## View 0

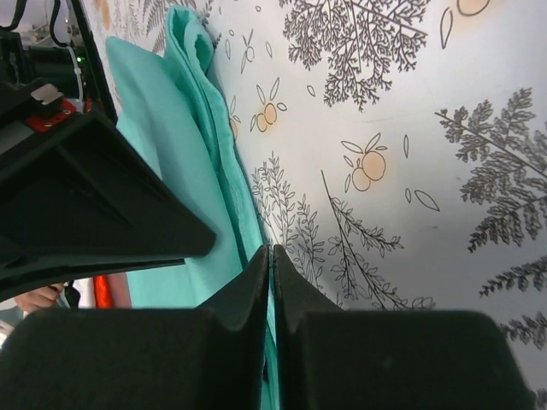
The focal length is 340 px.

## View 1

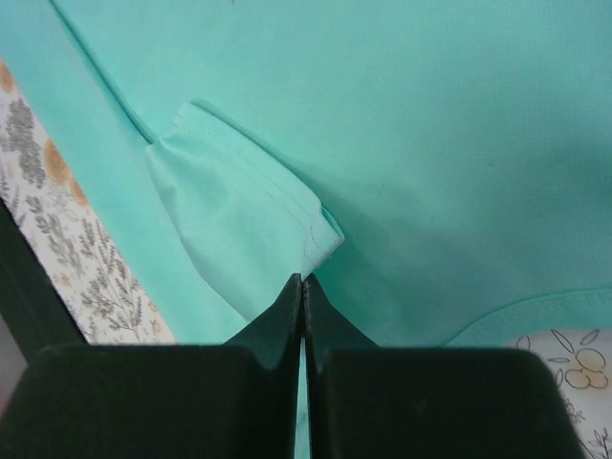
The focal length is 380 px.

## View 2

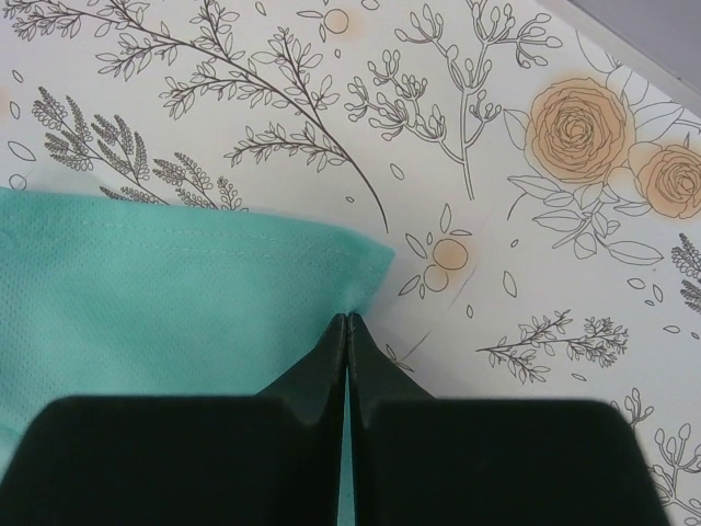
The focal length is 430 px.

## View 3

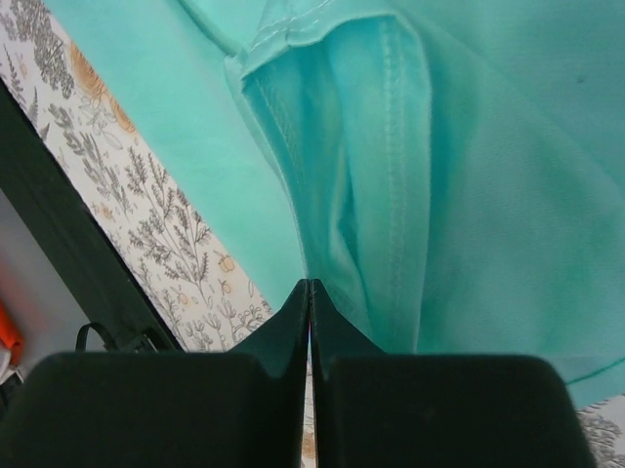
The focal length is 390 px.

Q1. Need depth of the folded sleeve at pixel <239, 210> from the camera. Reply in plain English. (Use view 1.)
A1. The camera is 20.4 centimetres from the folded sleeve at pixel <239, 210>.

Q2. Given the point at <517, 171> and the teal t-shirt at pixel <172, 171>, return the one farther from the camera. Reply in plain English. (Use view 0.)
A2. I think the teal t-shirt at pixel <172, 171>.

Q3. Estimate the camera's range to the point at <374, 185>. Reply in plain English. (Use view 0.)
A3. Maybe 11.7 centimetres.

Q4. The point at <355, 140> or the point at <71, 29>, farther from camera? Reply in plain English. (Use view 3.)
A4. The point at <71, 29>, it's more distant.

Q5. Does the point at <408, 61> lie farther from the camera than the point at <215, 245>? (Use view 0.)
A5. No

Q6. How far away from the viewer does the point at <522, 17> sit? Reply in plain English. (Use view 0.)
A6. Approximately 7.6 centimetres.

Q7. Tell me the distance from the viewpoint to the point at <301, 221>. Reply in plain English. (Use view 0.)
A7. That's 15.2 centimetres.

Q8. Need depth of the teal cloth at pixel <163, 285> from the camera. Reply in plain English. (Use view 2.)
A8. Maybe 15.0 centimetres.

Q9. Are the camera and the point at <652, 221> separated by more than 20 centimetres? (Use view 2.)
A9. No

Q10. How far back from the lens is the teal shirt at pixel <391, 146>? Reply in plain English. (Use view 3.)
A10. Maybe 14.8 centimetres.

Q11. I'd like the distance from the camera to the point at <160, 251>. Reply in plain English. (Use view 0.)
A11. It's roughly 14.5 centimetres from the lens.

